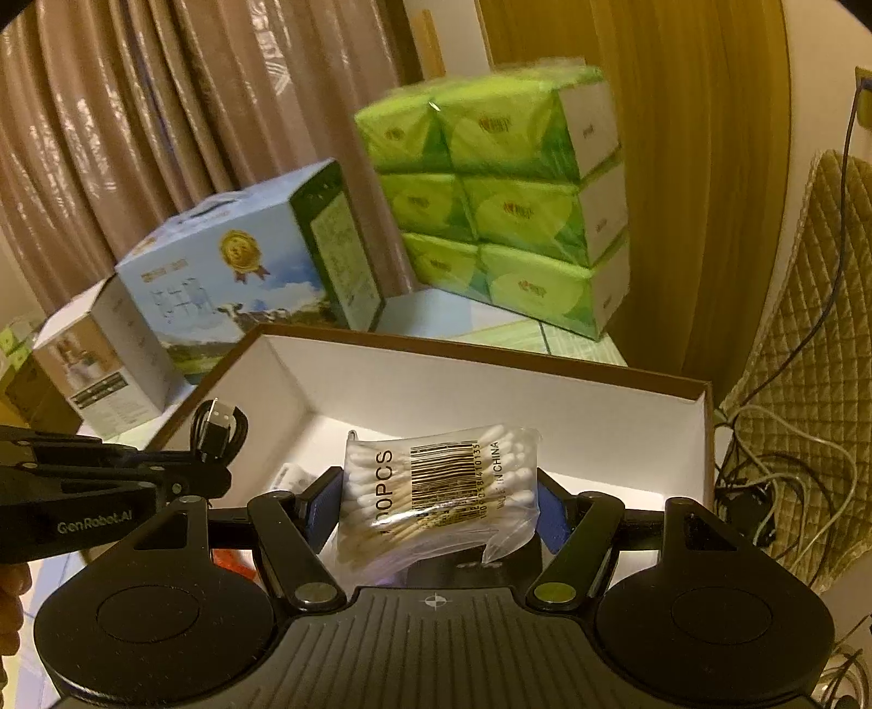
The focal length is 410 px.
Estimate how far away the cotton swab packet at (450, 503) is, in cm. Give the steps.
True size ≈ 6.0 cm
Edge pixels: (341, 511), (536, 497)
Apparent size = √((536 - 341)² + (511 - 497)²) = 196 px
Depth = focal length · true size / apparent size = 410 · 6.0 / 196 = 12.6 cm
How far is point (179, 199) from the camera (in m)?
1.036
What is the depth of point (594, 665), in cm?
4.1
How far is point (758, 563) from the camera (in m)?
0.053
